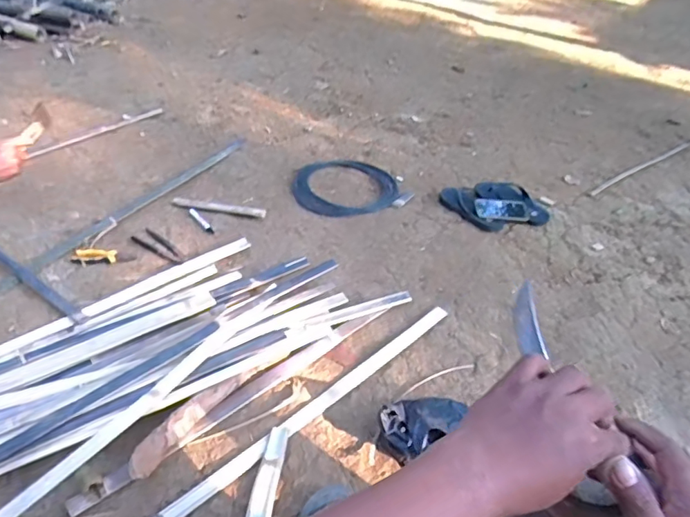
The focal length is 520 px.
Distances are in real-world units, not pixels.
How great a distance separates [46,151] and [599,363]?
1.89 meters

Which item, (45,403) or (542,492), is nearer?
(542,492)

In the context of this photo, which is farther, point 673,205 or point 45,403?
point 673,205

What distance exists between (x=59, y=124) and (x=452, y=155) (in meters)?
1.56

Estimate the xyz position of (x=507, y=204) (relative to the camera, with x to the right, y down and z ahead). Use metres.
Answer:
(0.525, -0.175, 1.685)

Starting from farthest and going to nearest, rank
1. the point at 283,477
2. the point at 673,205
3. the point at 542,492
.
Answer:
1. the point at 673,205
2. the point at 283,477
3. the point at 542,492

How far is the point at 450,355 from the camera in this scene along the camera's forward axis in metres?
1.20

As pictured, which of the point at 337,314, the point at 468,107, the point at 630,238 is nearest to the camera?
the point at 337,314

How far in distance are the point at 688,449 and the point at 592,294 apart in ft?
1.58

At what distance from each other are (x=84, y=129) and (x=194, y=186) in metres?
0.66

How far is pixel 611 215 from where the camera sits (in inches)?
71.64

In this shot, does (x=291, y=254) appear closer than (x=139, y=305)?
No

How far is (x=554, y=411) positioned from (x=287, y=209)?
1.33 metres

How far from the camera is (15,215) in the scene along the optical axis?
4.960 ft

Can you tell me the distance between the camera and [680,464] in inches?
14.91

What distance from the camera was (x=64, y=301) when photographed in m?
1.24

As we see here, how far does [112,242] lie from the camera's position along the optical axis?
1.44 m

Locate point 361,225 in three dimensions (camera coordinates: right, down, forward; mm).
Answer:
(52, -101, 1606)

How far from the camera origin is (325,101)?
2566mm

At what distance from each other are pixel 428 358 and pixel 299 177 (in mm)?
859

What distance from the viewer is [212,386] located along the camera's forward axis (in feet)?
3.34

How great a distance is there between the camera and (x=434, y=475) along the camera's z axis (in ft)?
1.11

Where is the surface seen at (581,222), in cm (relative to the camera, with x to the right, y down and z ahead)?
(79.0, -11.9, 174.5)
